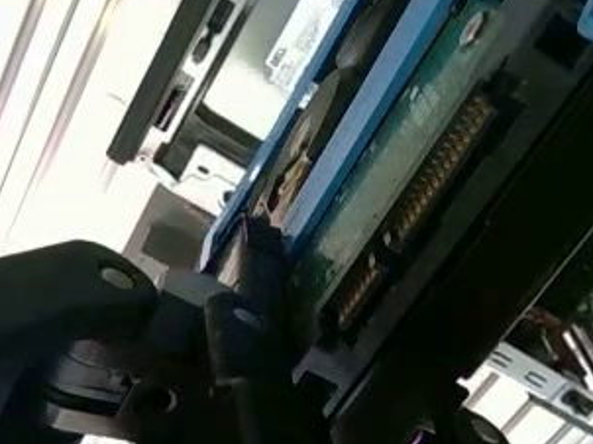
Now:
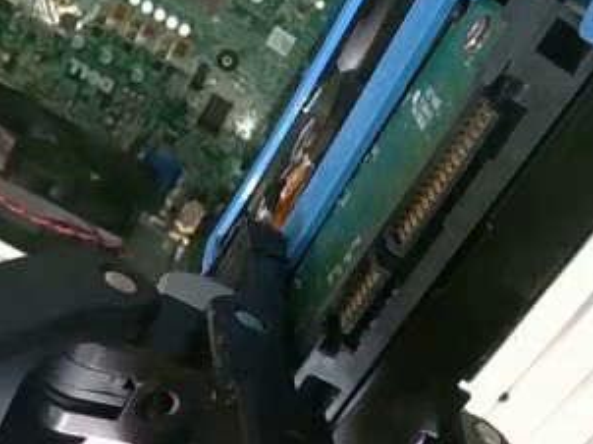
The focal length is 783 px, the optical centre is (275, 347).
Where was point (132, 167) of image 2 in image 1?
hidden
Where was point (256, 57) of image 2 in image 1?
hidden
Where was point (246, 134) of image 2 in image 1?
hidden
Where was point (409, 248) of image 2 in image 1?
moved
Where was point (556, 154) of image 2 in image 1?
moved
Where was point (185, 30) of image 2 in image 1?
hidden
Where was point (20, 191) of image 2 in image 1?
hidden
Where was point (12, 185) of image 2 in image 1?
hidden
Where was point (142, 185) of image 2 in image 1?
hidden
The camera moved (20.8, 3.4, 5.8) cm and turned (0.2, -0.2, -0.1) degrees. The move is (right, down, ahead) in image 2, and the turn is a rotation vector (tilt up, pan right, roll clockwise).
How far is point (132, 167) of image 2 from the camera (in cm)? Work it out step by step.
In image 1: hidden, so can't triangulate
Depth by eye ≈ 40.5 cm
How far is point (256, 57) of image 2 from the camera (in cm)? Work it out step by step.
In image 1: hidden, so can't triangulate
Depth by eye ≈ 42.2 cm
